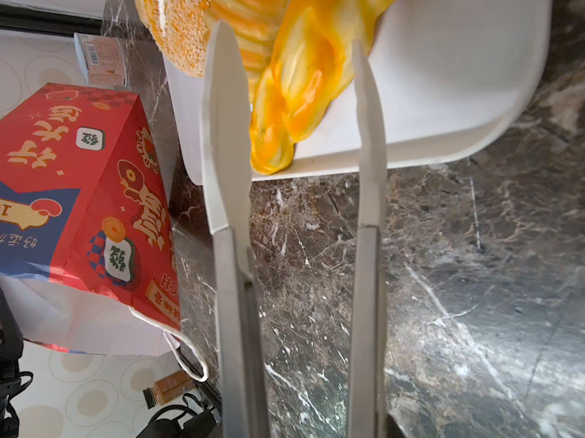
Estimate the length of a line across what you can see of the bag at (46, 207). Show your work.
Actual size ≈ 29.0 cm
Opposite edges: (36, 342), (56, 84)
Size in the image = √((56 - 36)² + (342 - 84)²) = 259 px
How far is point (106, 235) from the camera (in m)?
0.313
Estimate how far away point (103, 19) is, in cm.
60.8
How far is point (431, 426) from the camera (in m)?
0.198
